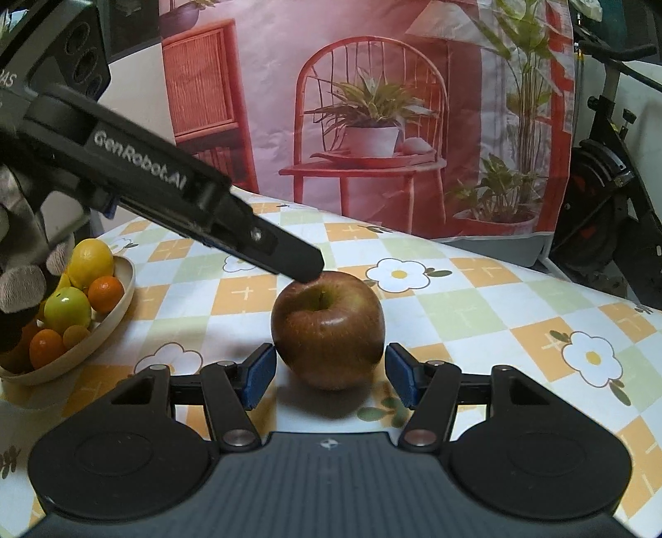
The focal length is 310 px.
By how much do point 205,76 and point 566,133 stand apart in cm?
109.3

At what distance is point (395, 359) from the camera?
119 millimetres

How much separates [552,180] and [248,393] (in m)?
1.110

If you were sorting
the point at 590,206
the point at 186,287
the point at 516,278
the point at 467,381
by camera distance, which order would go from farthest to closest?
the point at 590,206 → the point at 186,287 → the point at 516,278 → the point at 467,381

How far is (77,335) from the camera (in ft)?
0.581

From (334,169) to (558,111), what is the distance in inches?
30.11

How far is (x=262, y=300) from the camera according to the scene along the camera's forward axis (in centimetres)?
24.5

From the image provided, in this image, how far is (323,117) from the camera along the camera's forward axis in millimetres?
705

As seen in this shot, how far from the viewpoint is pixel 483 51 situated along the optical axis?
1.981 ft

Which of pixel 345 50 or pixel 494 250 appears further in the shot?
pixel 494 250

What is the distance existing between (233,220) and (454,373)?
91mm

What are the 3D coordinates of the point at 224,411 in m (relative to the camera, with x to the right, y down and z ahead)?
(-0.025, 0.033, 0.066)

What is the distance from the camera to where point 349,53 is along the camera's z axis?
0.616 metres

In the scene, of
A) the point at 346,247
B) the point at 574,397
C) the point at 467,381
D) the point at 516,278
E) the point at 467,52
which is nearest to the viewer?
the point at 467,381

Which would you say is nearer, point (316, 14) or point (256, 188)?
point (316, 14)

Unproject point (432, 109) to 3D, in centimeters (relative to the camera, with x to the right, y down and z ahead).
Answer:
(27.5, -43.3, 70.2)

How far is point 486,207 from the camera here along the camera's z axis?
861mm

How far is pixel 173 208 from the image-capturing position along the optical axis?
8.5 centimetres

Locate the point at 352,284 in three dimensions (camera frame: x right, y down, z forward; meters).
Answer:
(0.011, 0.005, 0.141)

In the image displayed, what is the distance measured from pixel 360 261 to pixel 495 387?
0.721 ft

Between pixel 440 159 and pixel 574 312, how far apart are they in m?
0.687

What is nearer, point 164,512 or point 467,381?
point 164,512

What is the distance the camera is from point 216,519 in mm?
33
